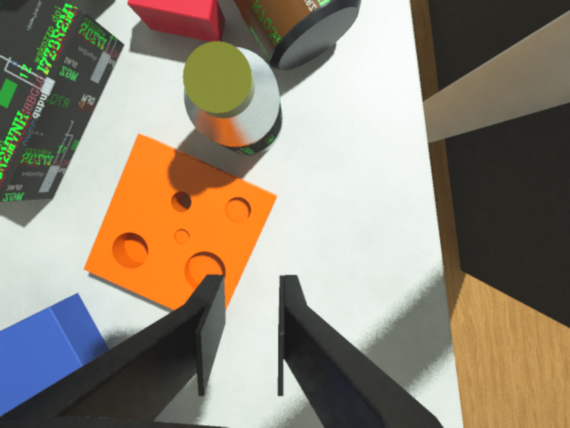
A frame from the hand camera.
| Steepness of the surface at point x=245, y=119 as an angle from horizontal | 60° |
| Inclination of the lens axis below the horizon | 85° |
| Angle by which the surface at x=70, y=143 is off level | 90° |
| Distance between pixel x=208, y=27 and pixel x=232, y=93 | 11 centimetres |
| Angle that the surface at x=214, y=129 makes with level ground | 60° |
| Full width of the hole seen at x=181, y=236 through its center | 1 centimetre |
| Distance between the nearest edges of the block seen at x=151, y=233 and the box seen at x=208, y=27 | 8 centimetres |
